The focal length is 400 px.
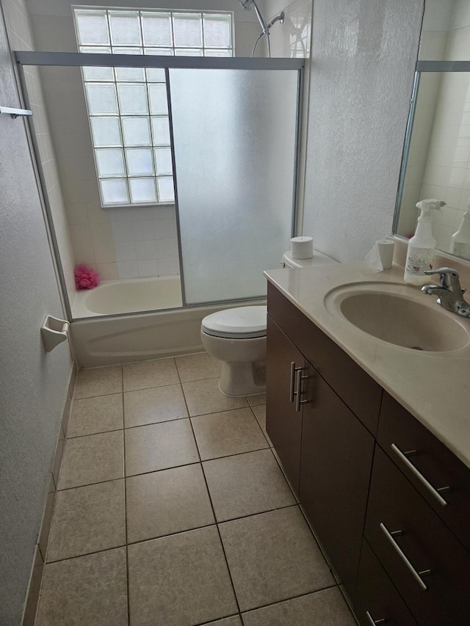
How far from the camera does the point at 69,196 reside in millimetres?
3113

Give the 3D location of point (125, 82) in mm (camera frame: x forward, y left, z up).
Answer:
(3045, 838, 1759)

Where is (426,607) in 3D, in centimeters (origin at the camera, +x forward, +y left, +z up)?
(83, -40, -62)

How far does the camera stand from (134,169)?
3.29m

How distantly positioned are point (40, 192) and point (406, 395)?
220cm

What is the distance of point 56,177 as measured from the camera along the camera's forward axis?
2936mm

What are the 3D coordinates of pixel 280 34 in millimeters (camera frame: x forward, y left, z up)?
(2594, -298, 1814)

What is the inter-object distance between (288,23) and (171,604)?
3.01m

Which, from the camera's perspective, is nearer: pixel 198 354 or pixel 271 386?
pixel 271 386

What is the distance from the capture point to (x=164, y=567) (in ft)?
4.60

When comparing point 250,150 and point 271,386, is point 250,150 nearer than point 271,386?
No

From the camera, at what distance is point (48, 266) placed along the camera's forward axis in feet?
7.04

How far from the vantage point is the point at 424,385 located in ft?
2.81

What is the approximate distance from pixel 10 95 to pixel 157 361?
171 cm

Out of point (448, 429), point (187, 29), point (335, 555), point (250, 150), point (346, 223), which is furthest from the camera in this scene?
point (187, 29)

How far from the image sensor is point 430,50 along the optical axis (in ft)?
4.55

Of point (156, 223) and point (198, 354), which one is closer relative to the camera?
point (198, 354)

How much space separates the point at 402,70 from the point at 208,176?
4.05 ft

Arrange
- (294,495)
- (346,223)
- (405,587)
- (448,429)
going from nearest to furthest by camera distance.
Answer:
(448,429) → (405,587) → (294,495) → (346,223)

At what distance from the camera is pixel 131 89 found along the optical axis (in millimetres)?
3086

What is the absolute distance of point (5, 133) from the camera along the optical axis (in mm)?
1676

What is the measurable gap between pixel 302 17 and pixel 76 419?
2588 mm

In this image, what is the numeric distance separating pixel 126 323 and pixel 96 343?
241mm
